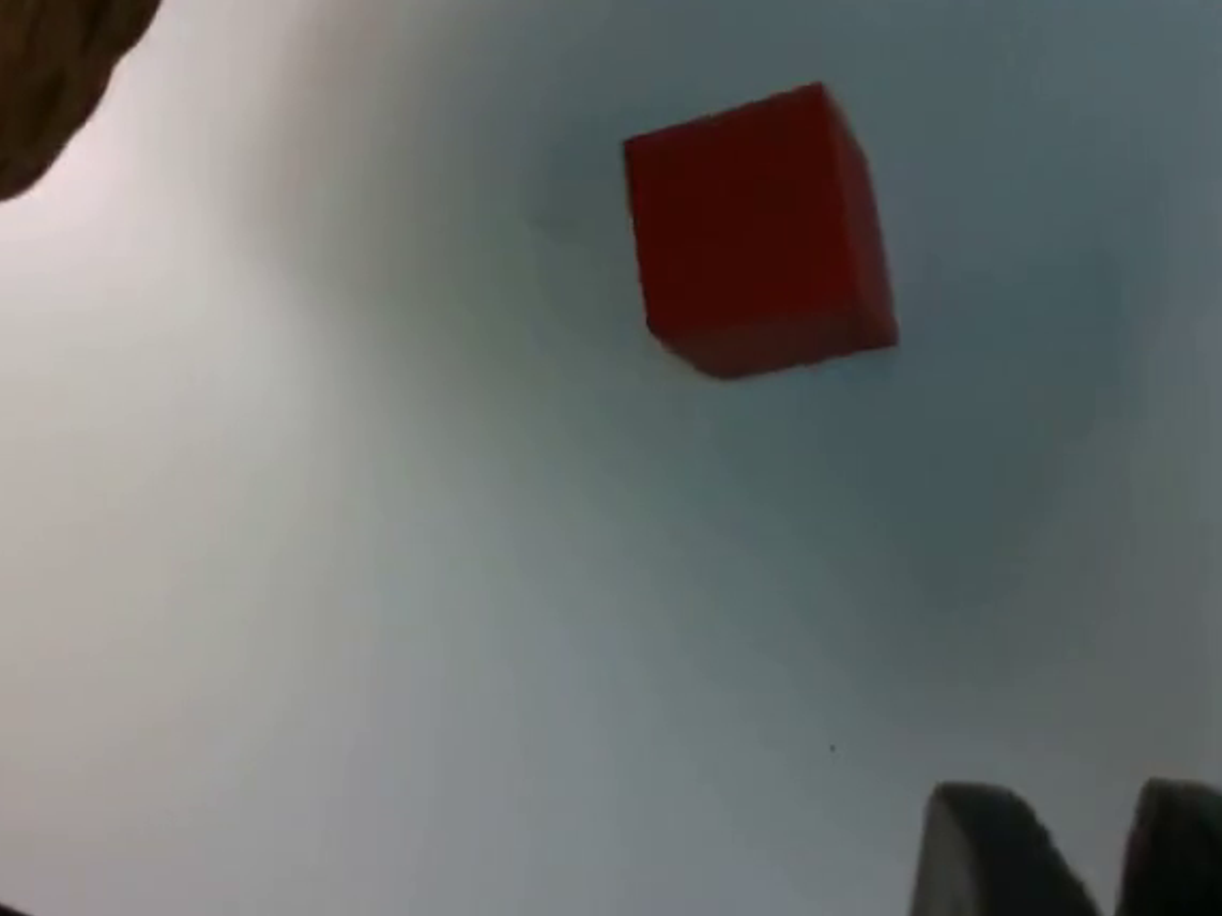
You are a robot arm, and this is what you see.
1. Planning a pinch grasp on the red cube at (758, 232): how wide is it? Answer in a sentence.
Edge to edge, the red cube at (758, 232) spans 60 millimetres.
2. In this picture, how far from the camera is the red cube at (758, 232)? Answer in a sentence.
In camera coordinates, the red cube at (758, 232) has a depth of 292 millimetres.
